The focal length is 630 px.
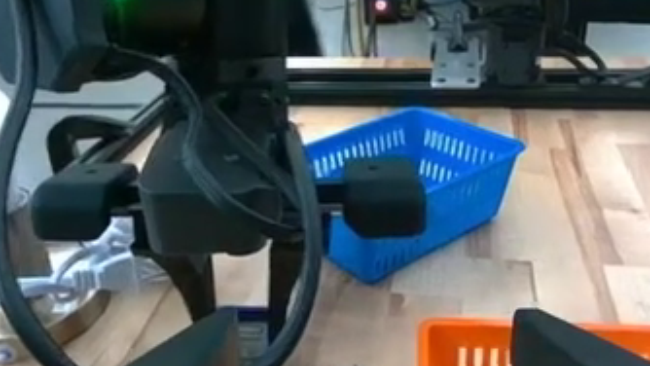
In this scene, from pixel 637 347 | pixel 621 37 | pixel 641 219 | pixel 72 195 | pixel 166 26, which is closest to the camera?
pixel 166 26

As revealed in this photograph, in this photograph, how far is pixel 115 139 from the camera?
1.954 feet

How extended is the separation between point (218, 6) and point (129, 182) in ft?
0.32

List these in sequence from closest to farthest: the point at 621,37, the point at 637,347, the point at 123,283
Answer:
the point at 637,347 < the point at 123,283 < the point at 621,37

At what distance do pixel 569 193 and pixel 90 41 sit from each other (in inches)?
15.42

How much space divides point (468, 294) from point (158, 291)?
19.7 cm

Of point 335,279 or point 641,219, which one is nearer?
point 335,279

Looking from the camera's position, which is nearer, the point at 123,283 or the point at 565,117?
the point at 123,283

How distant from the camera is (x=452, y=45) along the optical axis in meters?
0.75

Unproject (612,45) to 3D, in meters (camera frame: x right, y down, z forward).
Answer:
(0.423, -0.201, 0.942)

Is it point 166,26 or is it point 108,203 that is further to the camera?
point 108,203

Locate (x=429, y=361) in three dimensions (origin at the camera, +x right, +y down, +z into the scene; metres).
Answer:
(0.042, 0.072, 0.250)

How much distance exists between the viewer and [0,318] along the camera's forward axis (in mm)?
356

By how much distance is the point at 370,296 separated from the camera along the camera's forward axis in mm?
388

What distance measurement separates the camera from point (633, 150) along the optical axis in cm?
54.7

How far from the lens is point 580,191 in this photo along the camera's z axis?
48.9cm

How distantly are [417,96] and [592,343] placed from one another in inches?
23.58

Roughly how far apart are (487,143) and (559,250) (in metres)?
0.09

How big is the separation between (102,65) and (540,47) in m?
0.53

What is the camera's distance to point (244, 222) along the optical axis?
23.6 cm

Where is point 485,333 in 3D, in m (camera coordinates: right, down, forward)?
(0.069, 0.065, 0.266)

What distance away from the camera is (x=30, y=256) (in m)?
0.36

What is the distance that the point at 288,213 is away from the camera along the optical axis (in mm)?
250
